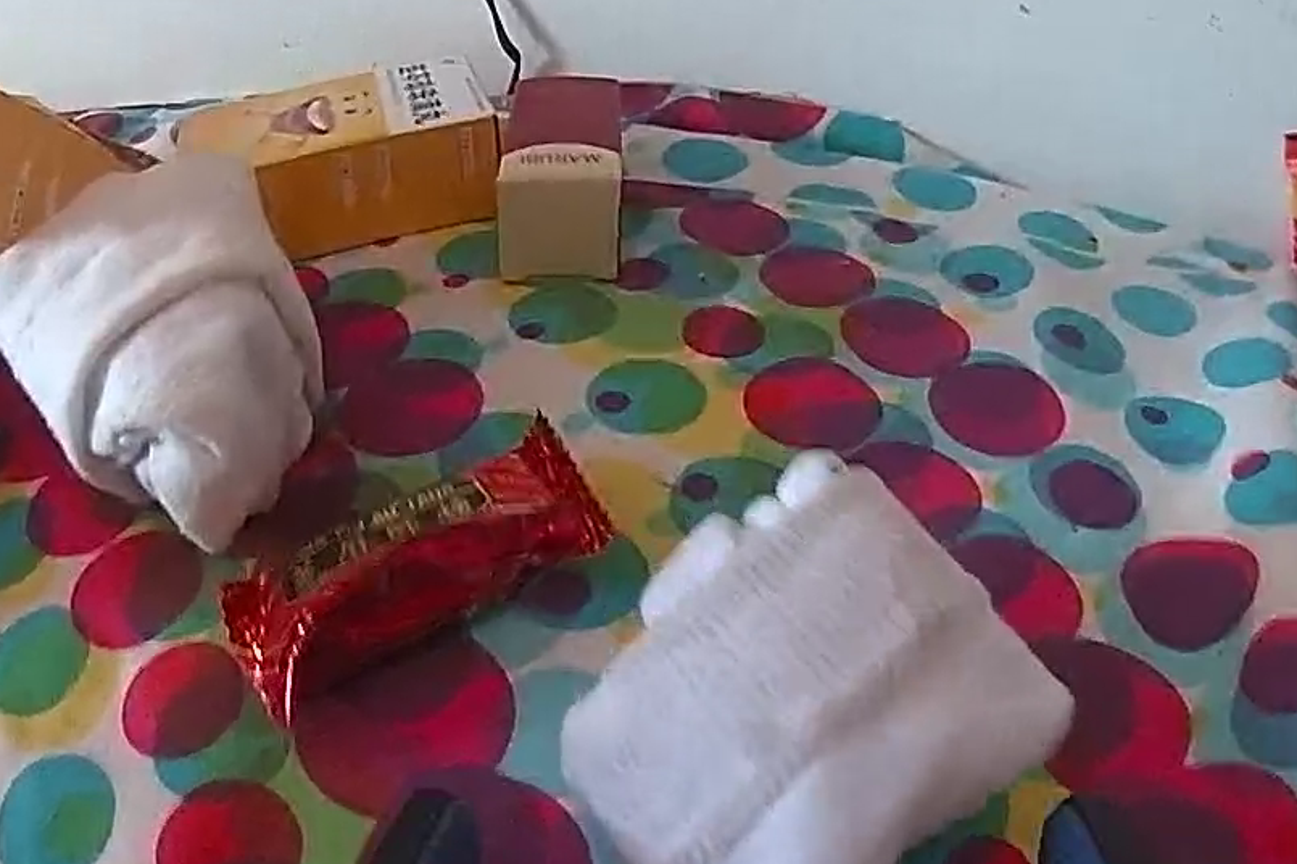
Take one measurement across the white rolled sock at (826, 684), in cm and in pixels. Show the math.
Physical size ≈ 5.3 cm
Edge pixels: (622, 859), (962, 568)
Apparent size = √((962 - 622)² + (859 - 568)²) = 448 px
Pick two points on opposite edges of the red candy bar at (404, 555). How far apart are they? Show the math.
Physical size ≈ 2.2 cm
Edge pixels: (378, 508), (446, 629)
Apparent size = √((446 - 378)² + (629 - 508)²) = 139 px
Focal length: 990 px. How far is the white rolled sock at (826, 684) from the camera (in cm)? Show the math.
Distance = focal length × physical size / apparent size = 990 × 5.3 / 448 = 11.7 cm
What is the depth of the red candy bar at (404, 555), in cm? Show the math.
Distance = focal length × physical size / apparent size = 990 × 2.2 / 139 = 15.7 cm
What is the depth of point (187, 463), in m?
0.138
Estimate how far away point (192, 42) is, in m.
0.285
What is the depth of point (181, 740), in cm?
13.9
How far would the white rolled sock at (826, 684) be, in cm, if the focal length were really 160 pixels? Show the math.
Distance = focal length × physical size / apparent size = 160 × 5.3 / 448 = 1.9 cm
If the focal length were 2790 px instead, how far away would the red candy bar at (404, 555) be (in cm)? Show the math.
Distance = focal length × physical size / apparent size = 2790 × 2.2 / 139 = 44.2 cm
